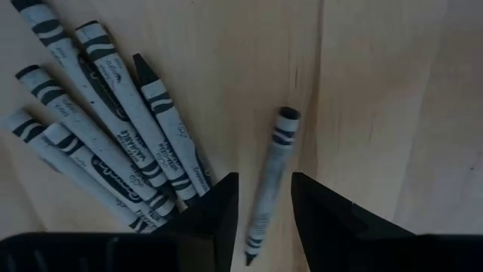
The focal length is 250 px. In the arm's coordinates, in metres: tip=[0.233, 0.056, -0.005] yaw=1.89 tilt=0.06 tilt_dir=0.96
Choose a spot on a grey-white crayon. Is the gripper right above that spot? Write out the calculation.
Grey-white crayon: pixel (35, 79)
Spot straight below the gripper: (267, 176)
Offset right in the picture ~ -0.085 m
Offset up in the picture ~ 0.045 m
Picture right, in the arm's axes = (cos(yaw), sin(yaw)) = (cos(1.89), sin(1.89)) = (-0.314, 0.949)
Picture up, in the arm's axes = (-sin(yaw), cos(yaw)) = (-0.949, -0.314)
Move = offset right * picture right + offset up * picture up = -0.085 * (-0.314, 0.949) + 0.045 * (-0.949, -0.314) = (-0.016, -0.095) m
Target = tip + move = (0.233, 0.056) + (-0.016, -0.095) = (0.217, -0.039) m
Distance to move = sqrt((-0.016)**2 + (-0.095)**2) = 0.096 m
Lined up (within 0.02 m)? 0.096 >= 0.02, so no
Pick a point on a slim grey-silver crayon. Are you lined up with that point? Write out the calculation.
Slim grey-silver crayon: pixel (153, 89)
Spot straight below the gripper: (267, 176)
Offset right in the picture ~ -0.043 m
Offset up in the picture ~ 0.041 m
Picture right, in the arm's axes = (cos(yaw), sin(yaw)) = (cos(1.89), sin(1.89)) = (-0.314, 0.949)
Picture up, in the arm's axes = (-sin(yaw), cos(yaw)) = (-0.949, -0.314)
Move = offset right * picture right + offset up * picture up = -0.043 * (-0.314, 0.949) + 0.041 * (-0.949, -0.314) = (-0.025, -0.054) m
Target = tip + move = (0.233, 0.056) + (-0.025, -0.054) = (0.208, 0.002) m
Distance to move = sqrt((-0.025)**2 + (-0.054)**2) = 0.060 m
Lined up (within 0.02 m)? 0.060 >= 0.02, so no
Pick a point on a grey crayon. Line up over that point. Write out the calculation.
Grey crayon: pixel (289, 115)
Spot straight below the gripper: (267, 176)
Offset right in the picture ~ 0.008 m
Offset up in the picture ~ 0.029 m
Picture right, in the arm's axes = (cos(yaw), sin(yaw)) = (cos(1.89), sin(1.89)) = (-0.314, 0.949)
Picture up, in the arm's axes = (-sin(yaw), cos(yaw)) = (-0.949, -0.314)
Move = offset right * picture right + offset up * picture up = 0.008 * (-0.314, 0.949) + 0.029 * (-0.949, -0.314) = (-0.030, -0.002) m
Target = tip + move = (0.233, 0.056) + (-0.030, -0.002) = (0.203, 0.054) m
Distance to move = sqrt((-0.030)**2 + (-0.002)**2) = 0.030 m
Lined up to begin with (within 0.02 m)? 0.030 >= 0.02, so no
